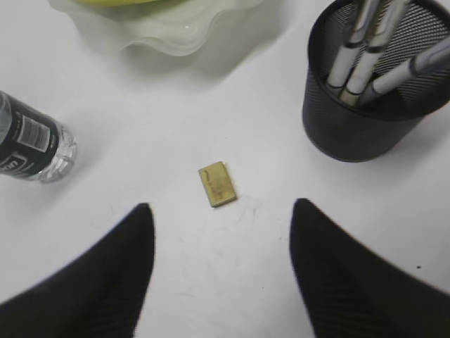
Q: Distance, please: fingertips to the bottle at pixel <38, 147>. (in mm)
A: 200 mm
Q: Along the gripper's pointing direction, would the pen holder at pixel <350, 134> lie beyond a 60 mm advance?
A: yep
Q: Compared with the jaws, is the pen holder at pixel <350, 134> on the left or the right?
A: right
